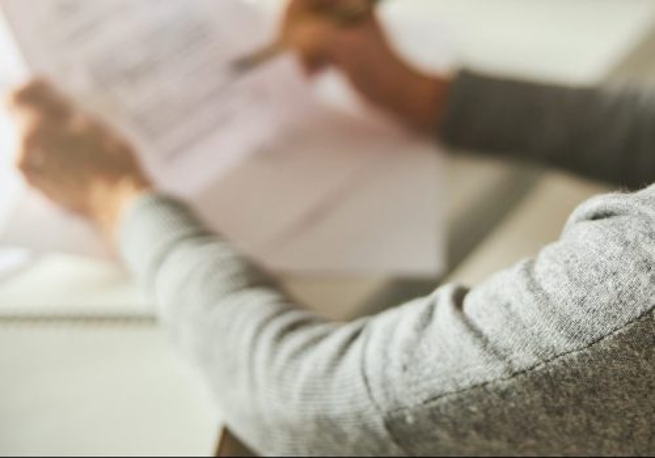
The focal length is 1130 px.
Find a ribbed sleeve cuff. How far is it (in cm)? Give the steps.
Location: (153, 232)
Endpoints: (126, 263), (180, 202)
Span in the image = √((180 − 126)² + (263 − 202)²) = 81 px
Actual span ≈ 7.5 cm
Distance = focal length × actual span / span in the image = 1130 × 7.5 / 81 = 104.6 cm
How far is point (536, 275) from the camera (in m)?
0.796
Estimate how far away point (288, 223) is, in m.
1.147
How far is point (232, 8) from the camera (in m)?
1.268
